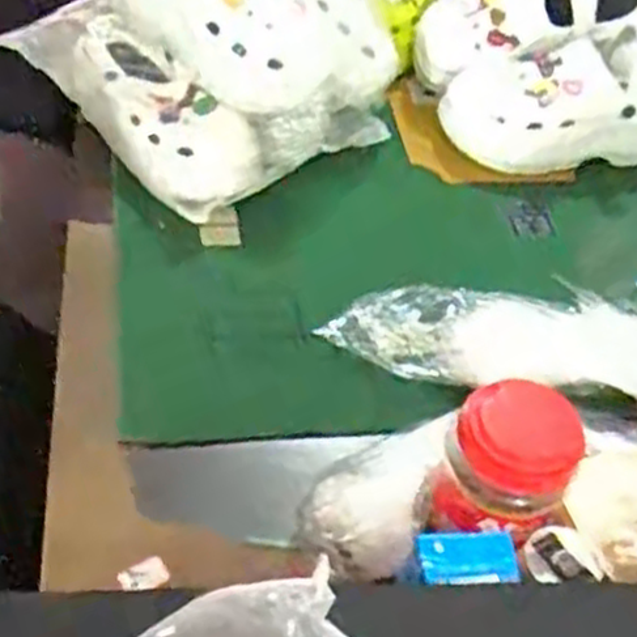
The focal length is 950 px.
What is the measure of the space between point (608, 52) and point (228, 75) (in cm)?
42.1

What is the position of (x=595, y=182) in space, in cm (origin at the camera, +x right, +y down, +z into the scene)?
(30.8, -15.1, 108.4)

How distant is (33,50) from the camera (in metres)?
0.965

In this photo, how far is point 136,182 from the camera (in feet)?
3.183

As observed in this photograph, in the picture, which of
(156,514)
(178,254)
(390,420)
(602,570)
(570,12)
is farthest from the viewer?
(570,12)

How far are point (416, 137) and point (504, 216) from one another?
138 millimetres

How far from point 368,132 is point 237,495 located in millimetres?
486

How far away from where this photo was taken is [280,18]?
90.9cm

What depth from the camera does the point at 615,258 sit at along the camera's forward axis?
1025mm

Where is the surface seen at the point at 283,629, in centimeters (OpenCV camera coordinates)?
(-2.0, 17.6, 53.1)

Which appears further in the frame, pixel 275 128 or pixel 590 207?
pixel 590 207

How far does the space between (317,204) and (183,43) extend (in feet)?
0.682

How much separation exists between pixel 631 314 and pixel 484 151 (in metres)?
0.254

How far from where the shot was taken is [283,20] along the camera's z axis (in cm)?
91.0

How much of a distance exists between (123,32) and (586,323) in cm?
55.1

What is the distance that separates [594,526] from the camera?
691 mm

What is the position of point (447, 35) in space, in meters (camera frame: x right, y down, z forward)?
(0.145, -0.318, 1.093)

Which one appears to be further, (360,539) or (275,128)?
(275,128)

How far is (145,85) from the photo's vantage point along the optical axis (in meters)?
0.968

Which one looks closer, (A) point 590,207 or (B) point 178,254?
(B) point 178,254

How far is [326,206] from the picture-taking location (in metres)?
0.988

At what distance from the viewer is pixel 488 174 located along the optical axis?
106.8cm

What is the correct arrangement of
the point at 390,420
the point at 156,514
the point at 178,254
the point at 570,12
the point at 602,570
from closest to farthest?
the point at 602,570, the point at 156,514, the point at 390,420, the point at 178,254, the point at 570,12
